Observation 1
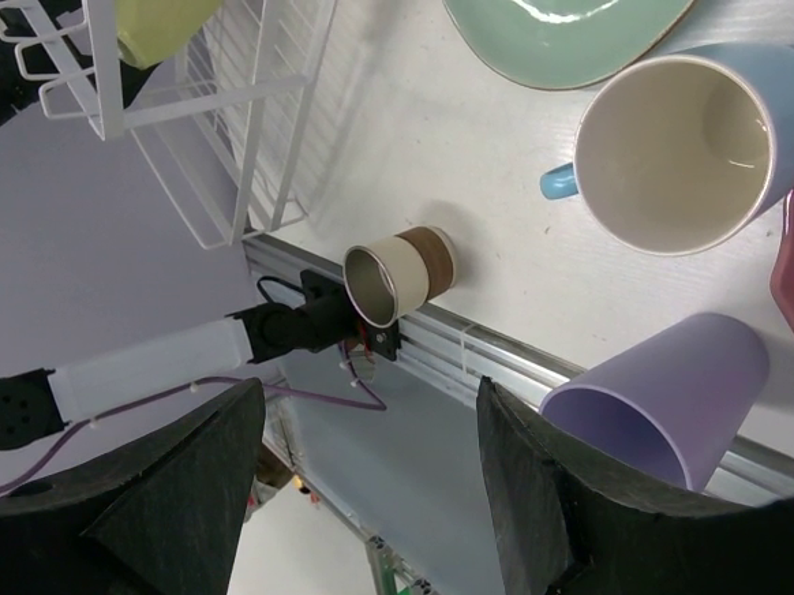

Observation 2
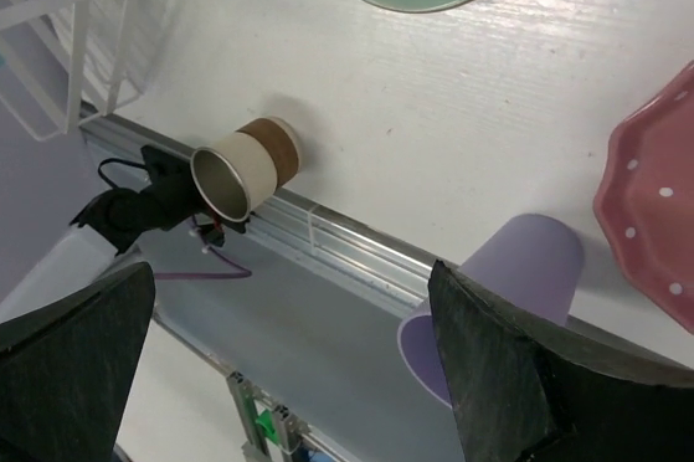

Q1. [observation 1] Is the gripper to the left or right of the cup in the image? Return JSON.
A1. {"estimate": "left"}

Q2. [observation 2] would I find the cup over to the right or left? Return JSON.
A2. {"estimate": "left"}

